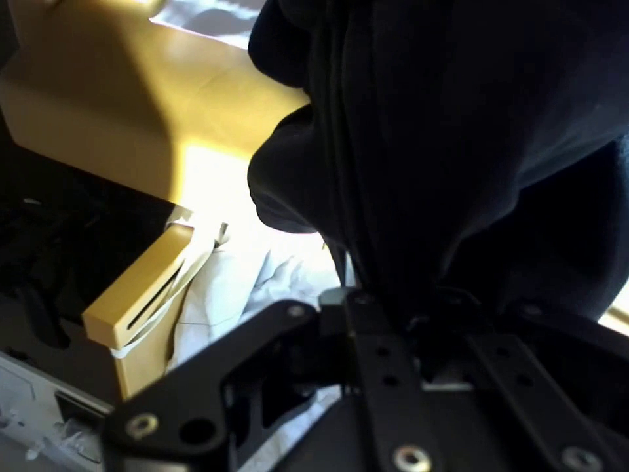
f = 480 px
camera to pixel (x=33, y=185) distance pls
Don't use digits. -> Two thousand two hundred forty-two millimetres
How far off is pixel (x=544, y=443) from whoever took this picture? Don't use digits. -> Seventy-four millimetres
How much greater is the camera distance to pixel (x=25, y=283) than to pixel (x=166, y=164)? Don't use digits. -> Seven hundred eleven millimetres
how about pixel (x=561, y=71), is it farther than 60 millimetres from the camera
Return a boolean. -> True
In this image, is pixel (x=158, y=21) over 1000 millimetres away from the camera? Return a boolean. -> False
Please determine how far apart pixel (x=561, y=71) and pixel (x=33, y=185) are. Don't use digits. -> Two thousand five hundred forty-nine millimetres
